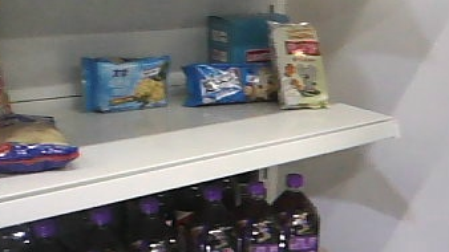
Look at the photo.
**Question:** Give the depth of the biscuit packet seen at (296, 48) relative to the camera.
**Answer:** 109.9 centimeters

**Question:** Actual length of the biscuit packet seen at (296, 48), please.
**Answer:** 14.0 centimeters

